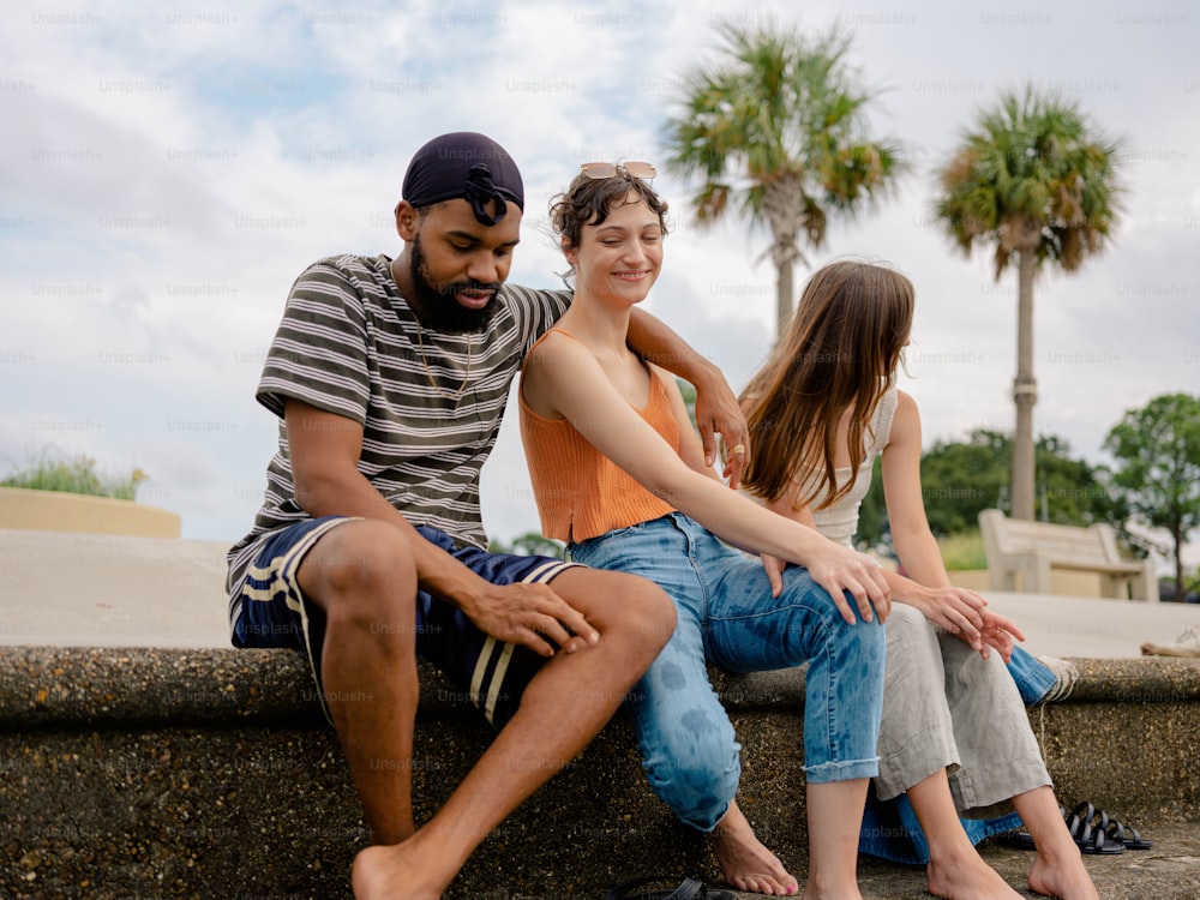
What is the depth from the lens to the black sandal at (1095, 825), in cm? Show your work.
Opposite edges: (1080, 802), (1111, 854)
Actual size across the line of sight ≈ 15.3 cm
Size in pixels = √((1111 - 1080)² + (854 - 802)²) = 61 px
Focal length ≈ 1070 px
Depth = focal length · actual size / size in pixels = 1070 · 15.3 / 61 = 268.4 cm
